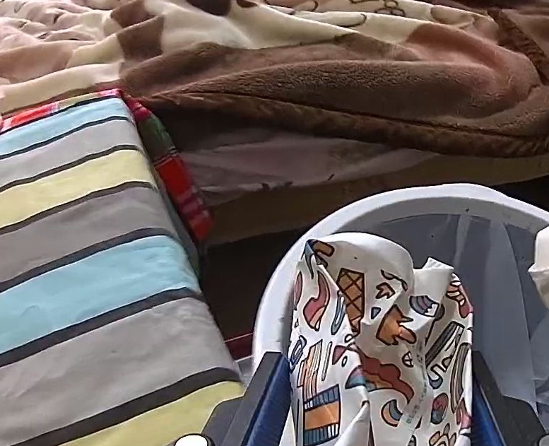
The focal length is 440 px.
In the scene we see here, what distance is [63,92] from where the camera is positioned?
0.501m

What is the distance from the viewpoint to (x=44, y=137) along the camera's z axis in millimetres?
336

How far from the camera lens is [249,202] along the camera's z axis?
1.710ft

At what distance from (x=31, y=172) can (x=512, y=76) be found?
0.652 m

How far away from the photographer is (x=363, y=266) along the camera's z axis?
11.0 cm

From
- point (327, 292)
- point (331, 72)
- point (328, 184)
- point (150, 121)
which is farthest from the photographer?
point (328, 184)

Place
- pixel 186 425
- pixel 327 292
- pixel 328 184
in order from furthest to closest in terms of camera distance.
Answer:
pixel 328 184 > pixel 186 425 > pixel 327 292

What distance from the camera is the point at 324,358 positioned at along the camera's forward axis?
0.100m

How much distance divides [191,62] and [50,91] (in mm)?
195

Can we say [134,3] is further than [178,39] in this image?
Yes

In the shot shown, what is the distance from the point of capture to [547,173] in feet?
2.451

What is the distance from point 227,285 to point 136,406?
0.403m

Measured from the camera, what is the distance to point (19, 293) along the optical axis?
21.6 centimetres

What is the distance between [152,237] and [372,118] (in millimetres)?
347

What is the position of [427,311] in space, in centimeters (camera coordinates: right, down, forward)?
(3.9, 2.3, 10.5)

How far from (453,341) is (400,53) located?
60.9cm

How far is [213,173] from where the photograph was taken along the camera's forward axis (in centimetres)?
48.9

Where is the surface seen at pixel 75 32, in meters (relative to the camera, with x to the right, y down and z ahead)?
(-0.389, -0.350, 0.699)

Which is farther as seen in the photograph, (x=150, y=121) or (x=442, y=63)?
(x=442, y=63)

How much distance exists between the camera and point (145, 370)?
0.185 metres

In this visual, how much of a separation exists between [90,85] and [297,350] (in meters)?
0.510

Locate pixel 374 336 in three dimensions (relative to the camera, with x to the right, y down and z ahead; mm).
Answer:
(23, 27, 99)

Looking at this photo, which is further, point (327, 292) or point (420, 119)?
point (420, 119)
